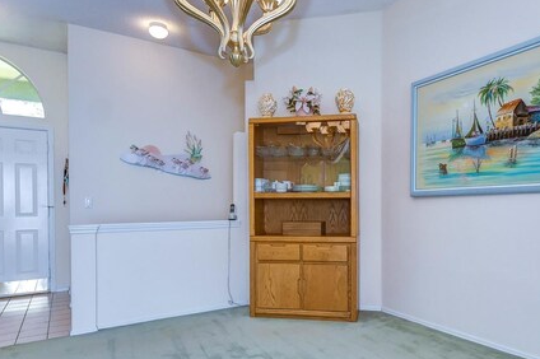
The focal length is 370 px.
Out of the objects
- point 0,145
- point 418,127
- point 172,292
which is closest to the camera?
point 418,127

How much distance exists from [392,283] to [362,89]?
1.83 meters

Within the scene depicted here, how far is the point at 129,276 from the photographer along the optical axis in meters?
3.46

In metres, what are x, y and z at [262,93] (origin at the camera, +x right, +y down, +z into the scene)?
(-0.05, -0.85, 3.74)

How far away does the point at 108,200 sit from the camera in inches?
159

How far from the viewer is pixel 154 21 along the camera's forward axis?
3742mm

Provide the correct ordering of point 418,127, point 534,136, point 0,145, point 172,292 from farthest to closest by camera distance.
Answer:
point 0,145, point 172,292, point 418,127, point 534,136

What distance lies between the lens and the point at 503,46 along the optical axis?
7.76ft

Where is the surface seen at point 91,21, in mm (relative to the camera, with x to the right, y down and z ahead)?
(-1679, -1511, 3800)

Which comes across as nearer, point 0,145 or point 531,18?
point 531,18

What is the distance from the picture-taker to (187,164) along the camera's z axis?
4.40 meters

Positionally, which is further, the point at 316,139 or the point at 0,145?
the point at 0,145

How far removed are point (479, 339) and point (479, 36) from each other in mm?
2177

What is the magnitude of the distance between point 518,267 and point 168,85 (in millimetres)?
3805

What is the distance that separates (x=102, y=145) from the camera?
3.99m

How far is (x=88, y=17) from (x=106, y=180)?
1554mm

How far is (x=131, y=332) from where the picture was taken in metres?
3.16

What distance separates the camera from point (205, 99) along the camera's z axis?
4530mm

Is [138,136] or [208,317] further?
[138,136]

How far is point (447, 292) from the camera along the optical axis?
8.97 feet

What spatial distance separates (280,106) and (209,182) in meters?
1.41

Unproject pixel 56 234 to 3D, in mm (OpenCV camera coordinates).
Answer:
(-2551, 678, 4845)

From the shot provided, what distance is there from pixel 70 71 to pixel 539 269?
4.28 meters
